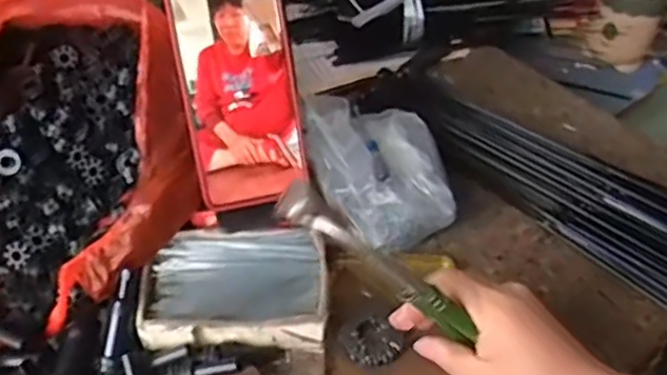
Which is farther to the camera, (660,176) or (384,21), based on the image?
(384,21)

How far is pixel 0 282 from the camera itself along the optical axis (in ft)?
1.551

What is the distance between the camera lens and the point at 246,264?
48.6 cm

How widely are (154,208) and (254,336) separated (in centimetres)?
11.2

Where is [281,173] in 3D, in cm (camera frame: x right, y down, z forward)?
(-3.7, -1.0, 48.6)

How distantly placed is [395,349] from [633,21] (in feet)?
1.734

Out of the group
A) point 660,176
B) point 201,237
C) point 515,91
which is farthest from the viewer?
point 515,91

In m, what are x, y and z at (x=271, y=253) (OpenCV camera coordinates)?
(-0.045, 0.048, 0.486)

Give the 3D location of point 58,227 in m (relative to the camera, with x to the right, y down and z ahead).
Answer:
(-0.192, 0.028, 0.469)

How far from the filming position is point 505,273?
0.530 metres

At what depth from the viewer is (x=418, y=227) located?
0.524 m

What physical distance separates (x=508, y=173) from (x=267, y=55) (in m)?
0.248

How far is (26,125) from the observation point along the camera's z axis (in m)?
0.504

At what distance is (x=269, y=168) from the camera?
0.483 meters

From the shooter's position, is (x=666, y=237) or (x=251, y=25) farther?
(x=666, y=237)

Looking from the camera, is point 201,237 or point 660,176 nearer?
point 201,237

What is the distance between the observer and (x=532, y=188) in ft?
1.881

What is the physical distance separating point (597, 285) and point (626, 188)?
8.9cm

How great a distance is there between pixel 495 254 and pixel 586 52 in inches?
15.59

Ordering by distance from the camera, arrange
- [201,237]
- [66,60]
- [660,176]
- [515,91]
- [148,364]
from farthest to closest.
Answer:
[515,91], [660,176], [66,60], [201,237], [148,364]

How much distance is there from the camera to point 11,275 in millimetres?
476

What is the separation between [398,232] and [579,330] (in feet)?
0.505

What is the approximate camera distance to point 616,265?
1.730 ft
